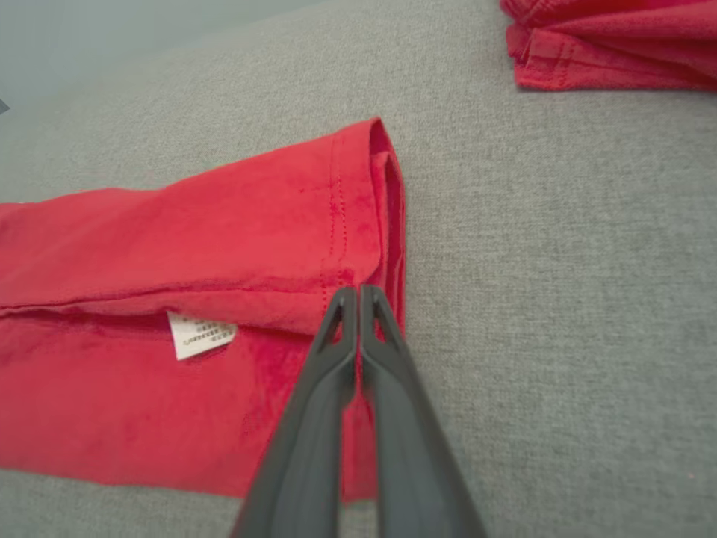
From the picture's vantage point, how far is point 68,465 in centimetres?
13.4

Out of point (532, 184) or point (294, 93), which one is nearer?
point (532, 184)

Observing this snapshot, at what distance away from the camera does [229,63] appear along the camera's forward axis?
28.4 cm

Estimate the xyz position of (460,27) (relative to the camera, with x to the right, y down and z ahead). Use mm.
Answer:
(59, -140, 212)

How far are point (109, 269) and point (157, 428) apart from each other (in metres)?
0.066

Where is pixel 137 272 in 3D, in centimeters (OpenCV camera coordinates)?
(-8.5, 0.1, 13.9)

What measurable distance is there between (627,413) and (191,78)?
340mm

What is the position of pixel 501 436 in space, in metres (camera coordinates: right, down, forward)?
(0.041, 0.048, 0.107)

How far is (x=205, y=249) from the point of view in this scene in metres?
0.135

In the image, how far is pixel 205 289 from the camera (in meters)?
0.125

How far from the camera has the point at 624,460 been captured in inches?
3.81

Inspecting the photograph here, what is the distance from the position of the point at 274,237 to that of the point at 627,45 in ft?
0.511

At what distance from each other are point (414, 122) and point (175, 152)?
152 millimetres

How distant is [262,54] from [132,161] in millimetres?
126

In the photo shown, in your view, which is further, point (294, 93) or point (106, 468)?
point (294, 93)

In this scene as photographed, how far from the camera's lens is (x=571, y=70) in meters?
0.155

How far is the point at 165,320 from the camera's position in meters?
0.146

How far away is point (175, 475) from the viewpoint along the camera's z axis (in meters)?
0.119

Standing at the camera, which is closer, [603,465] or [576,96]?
[603,465]

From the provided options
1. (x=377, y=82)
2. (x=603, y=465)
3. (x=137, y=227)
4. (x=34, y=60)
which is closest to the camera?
(x=603, y=465)

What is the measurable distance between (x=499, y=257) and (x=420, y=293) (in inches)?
1.19

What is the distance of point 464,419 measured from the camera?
0.112m

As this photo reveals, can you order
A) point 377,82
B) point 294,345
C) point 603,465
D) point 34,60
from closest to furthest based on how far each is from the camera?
point 603,465 → point 294,345 → point 377,82 → point 34,60
